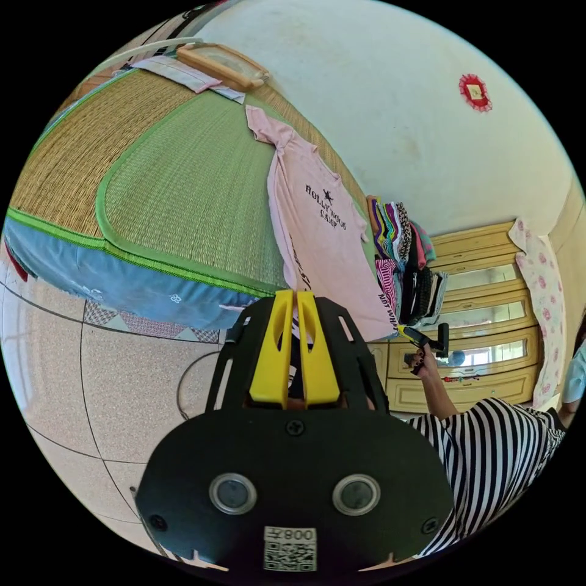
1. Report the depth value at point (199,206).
27.7 cm
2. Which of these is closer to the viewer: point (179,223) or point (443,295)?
point (179,223)
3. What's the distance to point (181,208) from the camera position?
24.9 cm
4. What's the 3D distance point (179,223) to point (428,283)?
185.8 cm
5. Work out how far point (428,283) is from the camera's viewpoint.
137.2 cm
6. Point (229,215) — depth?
33.0 cm
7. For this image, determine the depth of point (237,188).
35.0 cm
